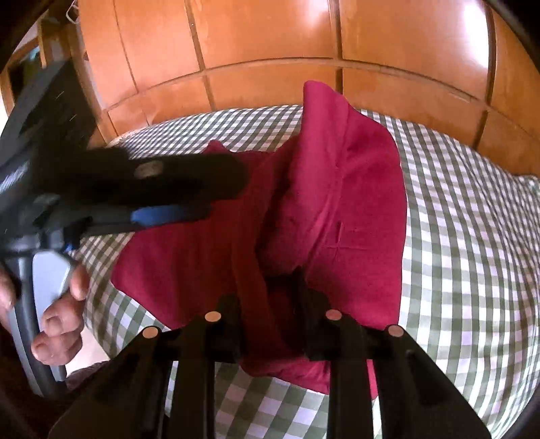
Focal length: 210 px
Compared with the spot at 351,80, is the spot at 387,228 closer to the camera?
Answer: Yep.
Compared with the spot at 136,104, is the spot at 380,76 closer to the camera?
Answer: Yep.
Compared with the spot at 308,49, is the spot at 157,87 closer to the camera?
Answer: Nope.
